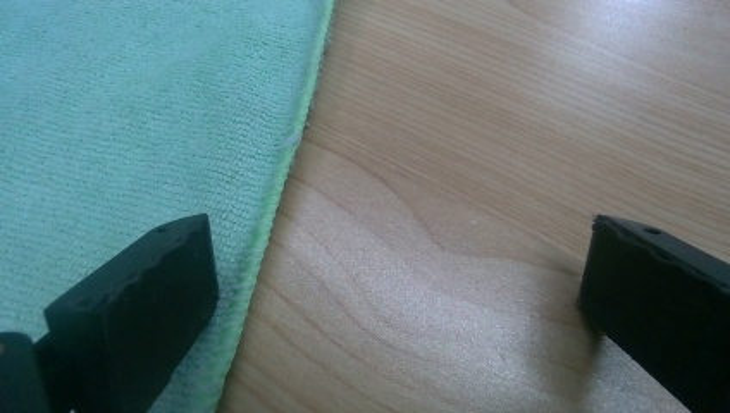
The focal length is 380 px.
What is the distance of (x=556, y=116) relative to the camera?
122mm

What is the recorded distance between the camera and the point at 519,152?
0.380 ft

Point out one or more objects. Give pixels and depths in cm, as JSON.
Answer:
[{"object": "cloth", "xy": [145, 121], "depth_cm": 10.3}]

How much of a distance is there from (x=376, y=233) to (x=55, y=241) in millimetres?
79

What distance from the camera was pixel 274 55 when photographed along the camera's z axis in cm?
11.6

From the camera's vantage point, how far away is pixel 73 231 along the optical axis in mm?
90

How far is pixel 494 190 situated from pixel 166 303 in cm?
8.8

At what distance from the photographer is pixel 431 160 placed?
115 millimetres

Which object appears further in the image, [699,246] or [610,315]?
[699,246]

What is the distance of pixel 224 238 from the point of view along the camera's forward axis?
9.0cm

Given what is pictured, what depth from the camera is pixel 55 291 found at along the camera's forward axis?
8.4cm

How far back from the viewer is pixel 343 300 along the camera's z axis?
9.6cm

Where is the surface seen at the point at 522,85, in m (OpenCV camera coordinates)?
(0.054, -0.042, 0.128)

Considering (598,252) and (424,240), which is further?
(424,240)

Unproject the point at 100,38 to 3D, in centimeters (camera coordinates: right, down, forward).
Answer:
(-8.5, -5.4, 12.0)

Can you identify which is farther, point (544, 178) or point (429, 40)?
point (429, 40)
